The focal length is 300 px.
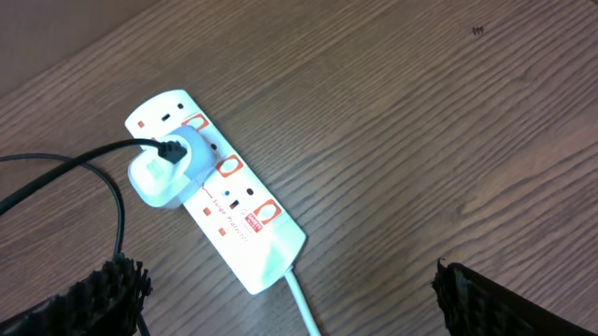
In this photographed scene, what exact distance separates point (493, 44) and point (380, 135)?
15.4 cm

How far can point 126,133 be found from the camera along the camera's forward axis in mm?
312

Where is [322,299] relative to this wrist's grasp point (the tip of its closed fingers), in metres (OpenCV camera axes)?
(0.023, 0.080, 0.166)

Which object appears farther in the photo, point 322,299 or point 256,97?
point 256,97

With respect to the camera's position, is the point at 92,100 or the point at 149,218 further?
the point at 92,100

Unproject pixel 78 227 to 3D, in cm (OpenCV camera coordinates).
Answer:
(-21.2, 5.9, 29.2)

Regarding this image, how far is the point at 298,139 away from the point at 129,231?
18.5cm

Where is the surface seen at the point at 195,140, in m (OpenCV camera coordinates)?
(-0.081, -0.021, 0.244)

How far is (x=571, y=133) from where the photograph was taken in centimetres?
28.0

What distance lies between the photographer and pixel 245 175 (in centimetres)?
26.9

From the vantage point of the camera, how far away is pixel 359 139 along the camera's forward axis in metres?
0.29

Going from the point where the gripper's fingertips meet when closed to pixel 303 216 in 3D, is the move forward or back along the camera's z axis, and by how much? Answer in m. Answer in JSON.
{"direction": "forward", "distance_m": 0.185}

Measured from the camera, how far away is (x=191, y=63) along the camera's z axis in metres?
0.33

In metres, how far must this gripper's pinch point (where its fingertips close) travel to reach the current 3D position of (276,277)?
0.16

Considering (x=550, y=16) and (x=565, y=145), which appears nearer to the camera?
(x=565, y=145)

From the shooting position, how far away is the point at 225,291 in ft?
0.88

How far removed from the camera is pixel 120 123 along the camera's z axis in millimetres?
315

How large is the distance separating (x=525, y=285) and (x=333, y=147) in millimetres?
202

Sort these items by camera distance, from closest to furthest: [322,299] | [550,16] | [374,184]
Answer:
[322,299] → [374,184] → [550,16]

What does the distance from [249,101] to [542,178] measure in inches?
11.24

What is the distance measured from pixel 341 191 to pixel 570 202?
0.20 m

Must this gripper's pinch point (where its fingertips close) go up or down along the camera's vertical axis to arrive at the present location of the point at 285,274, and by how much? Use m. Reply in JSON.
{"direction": "down", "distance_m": 0.056}

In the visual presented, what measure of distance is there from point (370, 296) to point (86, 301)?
0.24m

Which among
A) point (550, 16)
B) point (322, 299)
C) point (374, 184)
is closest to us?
point (322, 299)

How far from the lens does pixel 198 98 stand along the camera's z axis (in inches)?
12.44

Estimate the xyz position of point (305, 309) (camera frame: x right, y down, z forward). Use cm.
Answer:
(0.7, 11.8, 25.0)

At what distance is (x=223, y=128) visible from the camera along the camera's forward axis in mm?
306
